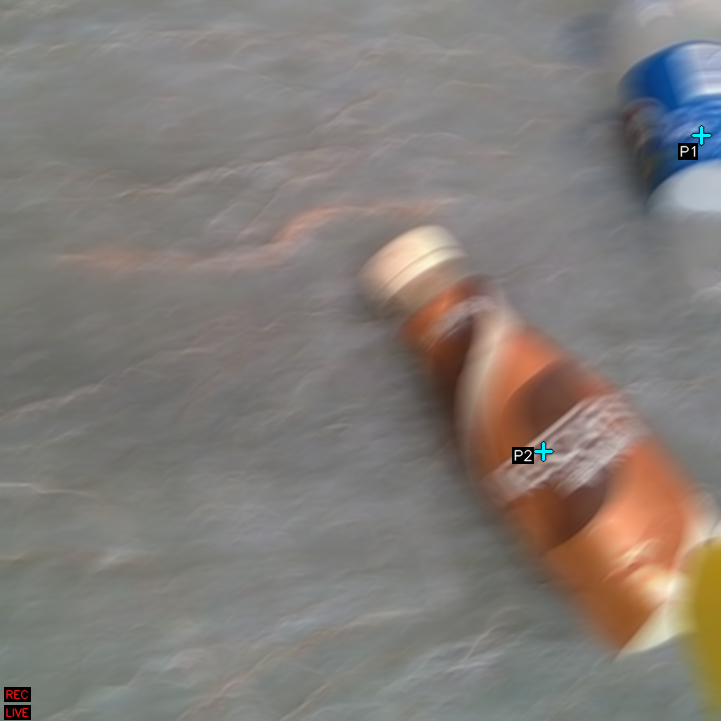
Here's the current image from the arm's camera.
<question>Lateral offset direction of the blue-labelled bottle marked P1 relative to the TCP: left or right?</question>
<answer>right</answer>
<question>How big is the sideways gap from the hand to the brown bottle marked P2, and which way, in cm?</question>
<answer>right: 7.5 centimeters</answer>
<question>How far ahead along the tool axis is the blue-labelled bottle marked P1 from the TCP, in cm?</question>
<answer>around 30.1 centimeters</answer>
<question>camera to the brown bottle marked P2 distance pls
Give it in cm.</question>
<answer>around 24.5 centimeters</answer>
